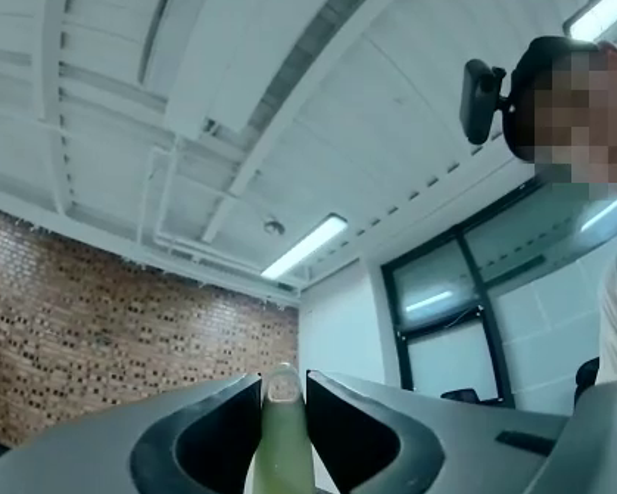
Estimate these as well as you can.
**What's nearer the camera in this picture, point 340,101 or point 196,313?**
point 340,101

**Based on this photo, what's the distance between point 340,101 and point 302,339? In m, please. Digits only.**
2.76

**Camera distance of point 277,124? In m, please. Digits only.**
1.37

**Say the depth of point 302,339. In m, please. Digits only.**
2.92

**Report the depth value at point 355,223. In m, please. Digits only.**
2.47

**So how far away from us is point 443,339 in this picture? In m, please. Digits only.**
1.84

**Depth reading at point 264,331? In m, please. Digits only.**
2.74

